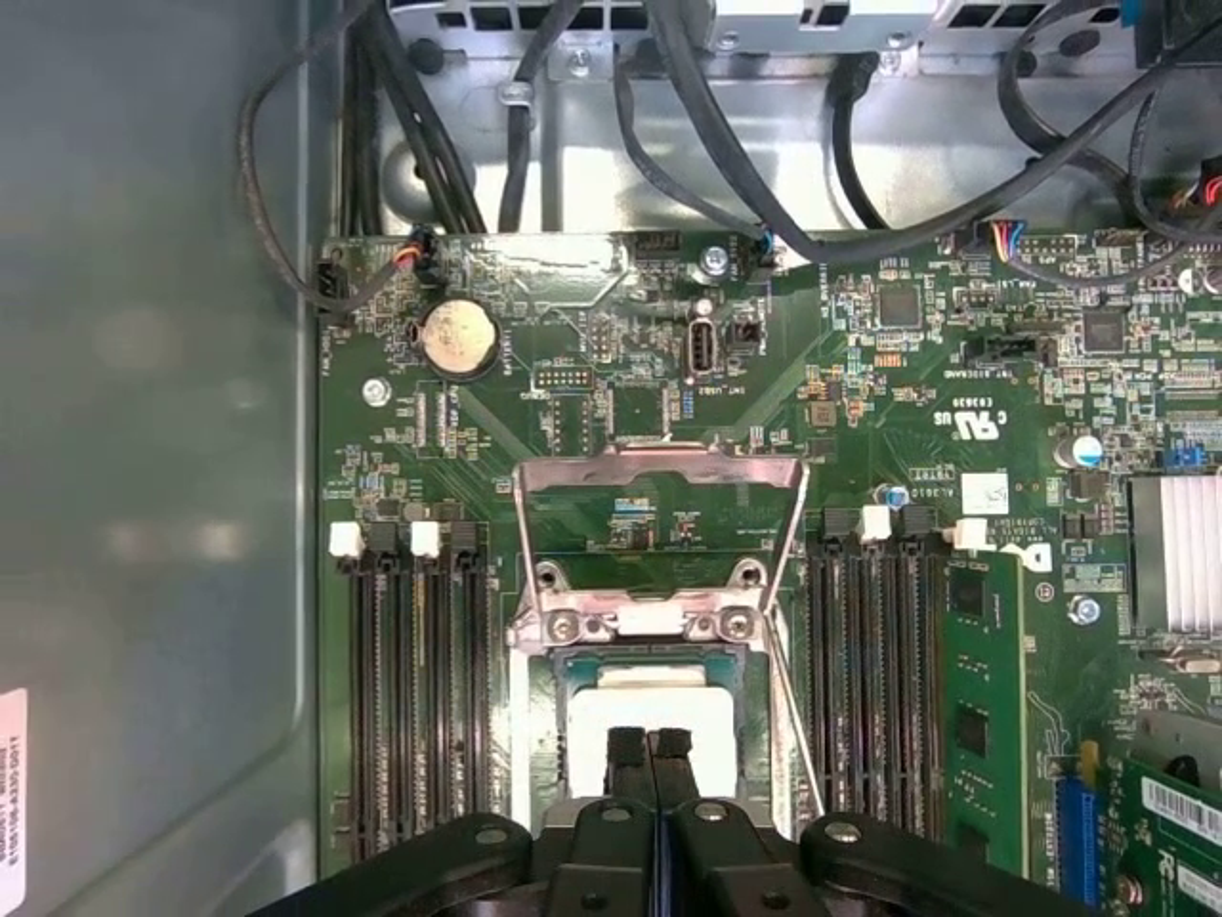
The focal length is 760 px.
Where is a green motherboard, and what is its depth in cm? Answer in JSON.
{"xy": [965, 415], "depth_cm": 21.0}
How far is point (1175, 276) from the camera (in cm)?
21.2
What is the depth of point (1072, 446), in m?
0.202
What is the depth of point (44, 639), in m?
0.108
